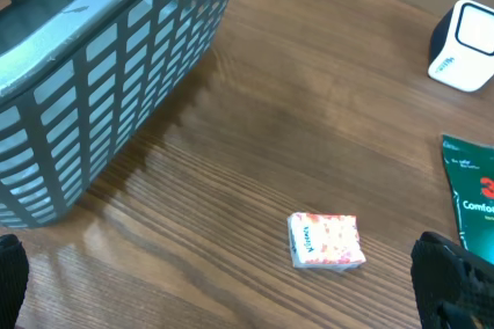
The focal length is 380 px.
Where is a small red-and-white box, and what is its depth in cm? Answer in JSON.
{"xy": [325, 236], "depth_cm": 39.2}
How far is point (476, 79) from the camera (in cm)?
58.6
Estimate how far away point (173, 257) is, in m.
0.38
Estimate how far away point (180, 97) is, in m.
0.49
